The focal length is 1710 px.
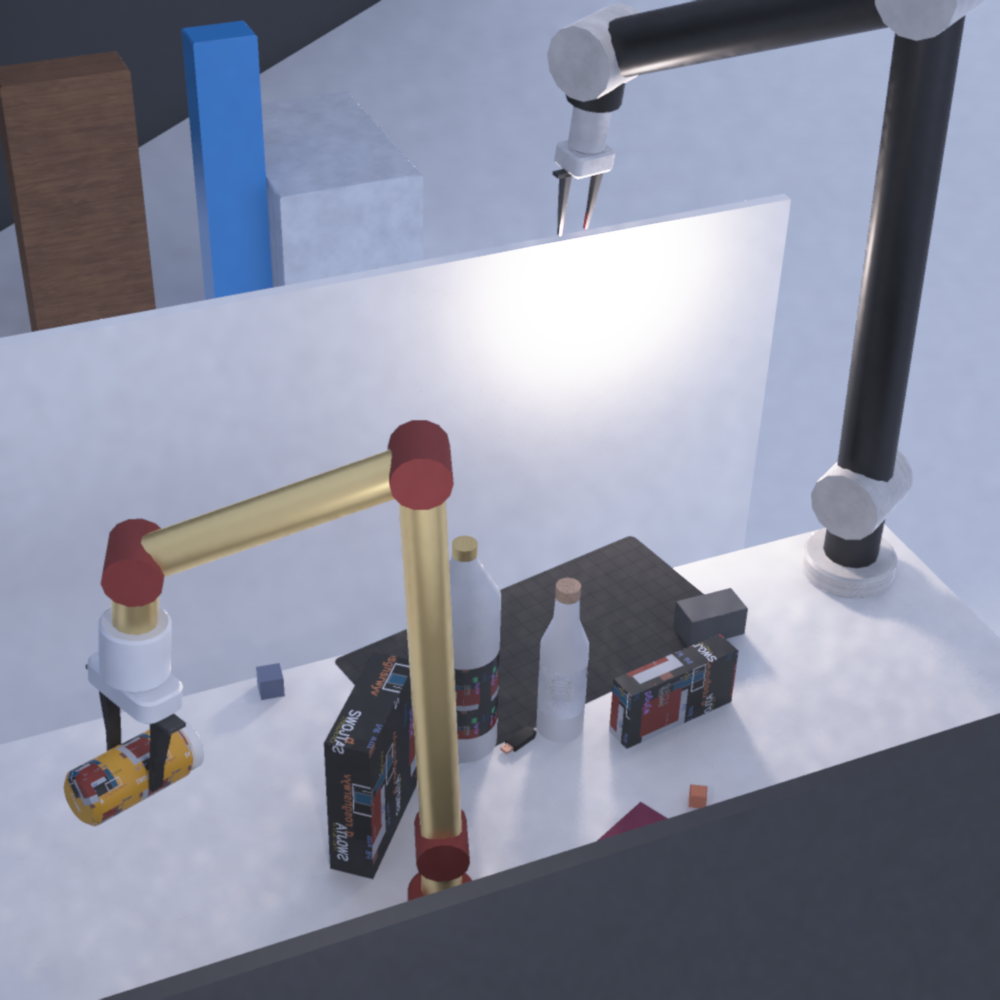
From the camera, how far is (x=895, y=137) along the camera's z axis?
205.0 cm

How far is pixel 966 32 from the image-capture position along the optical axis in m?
6.11

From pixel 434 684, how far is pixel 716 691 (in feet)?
1.98

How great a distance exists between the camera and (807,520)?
3.72 meters

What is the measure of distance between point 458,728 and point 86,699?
0.77 m

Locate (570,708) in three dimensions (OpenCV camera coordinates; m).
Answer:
(0.088, 0.260, 2.131)

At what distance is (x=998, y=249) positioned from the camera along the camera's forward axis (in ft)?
15.64

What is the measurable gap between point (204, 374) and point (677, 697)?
2.588 ft

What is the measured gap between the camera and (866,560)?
94.70 inches

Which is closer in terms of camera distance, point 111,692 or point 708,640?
point 111,692

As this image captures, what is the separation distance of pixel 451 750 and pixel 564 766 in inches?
15.22

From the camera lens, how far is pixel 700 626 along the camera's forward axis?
7.537 ft

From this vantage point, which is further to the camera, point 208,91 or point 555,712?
point 208,91

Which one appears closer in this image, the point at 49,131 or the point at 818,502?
the point at 818,502

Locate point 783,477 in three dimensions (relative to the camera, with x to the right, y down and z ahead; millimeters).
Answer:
(638, -51, 3851)

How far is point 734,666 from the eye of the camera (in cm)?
219.2

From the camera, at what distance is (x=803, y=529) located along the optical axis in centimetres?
369.6
